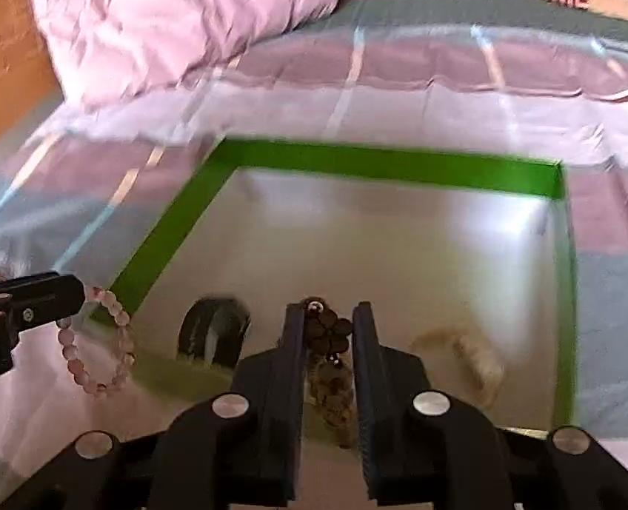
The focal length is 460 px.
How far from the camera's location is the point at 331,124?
502 mm

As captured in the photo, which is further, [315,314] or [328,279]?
[328,279]

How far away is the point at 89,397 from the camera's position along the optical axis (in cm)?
29.7

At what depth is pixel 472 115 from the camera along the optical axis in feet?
1.564

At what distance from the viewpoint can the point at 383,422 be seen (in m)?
0.081

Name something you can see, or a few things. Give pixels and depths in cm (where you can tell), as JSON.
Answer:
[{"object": "pale pink bead bracelet", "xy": [95, 346]}, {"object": "crumpled pink pillow", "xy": [184, 1], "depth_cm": 60.5}, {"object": "green cardboard box", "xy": [392, 162], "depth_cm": 33.8}]

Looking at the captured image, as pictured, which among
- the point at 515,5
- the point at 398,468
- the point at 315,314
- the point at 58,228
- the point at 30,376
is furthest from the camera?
the point at 515,5

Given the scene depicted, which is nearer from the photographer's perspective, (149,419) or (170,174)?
(149,419)

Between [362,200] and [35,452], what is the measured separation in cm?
33.0

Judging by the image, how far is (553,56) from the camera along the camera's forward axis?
542 mm

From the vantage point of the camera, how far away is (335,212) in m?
0.390

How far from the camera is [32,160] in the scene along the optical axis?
0.546m

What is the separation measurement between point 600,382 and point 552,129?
0.302 m

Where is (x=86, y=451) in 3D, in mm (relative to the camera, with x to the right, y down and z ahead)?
(-40, 35, 68)

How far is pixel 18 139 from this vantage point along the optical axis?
63.3cm

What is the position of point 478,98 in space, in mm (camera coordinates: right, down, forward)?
(198, -185, 499)

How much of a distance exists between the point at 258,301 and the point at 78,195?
292 mm

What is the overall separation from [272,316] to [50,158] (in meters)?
0.443
